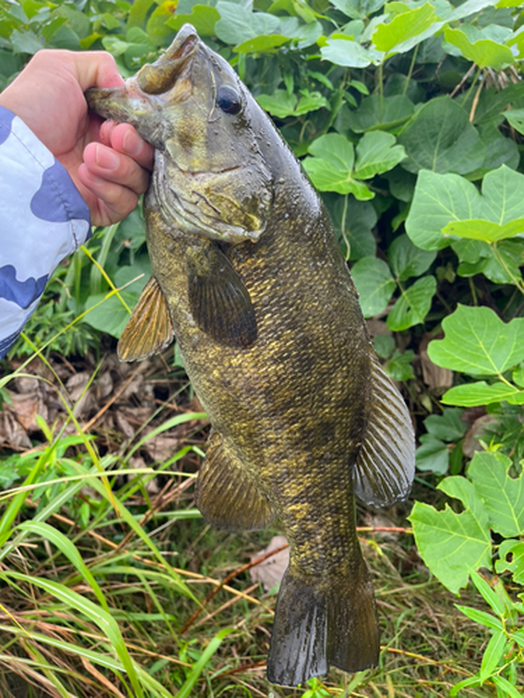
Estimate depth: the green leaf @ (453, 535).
Maybe 0.598 m.
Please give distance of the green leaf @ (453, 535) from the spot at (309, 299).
They're about 0.228 m apart.
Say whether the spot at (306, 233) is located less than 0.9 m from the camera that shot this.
yes
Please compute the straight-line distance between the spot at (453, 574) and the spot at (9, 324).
Straight line: 0.381 m.
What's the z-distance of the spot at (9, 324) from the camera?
Its depth is about 0.533 m.
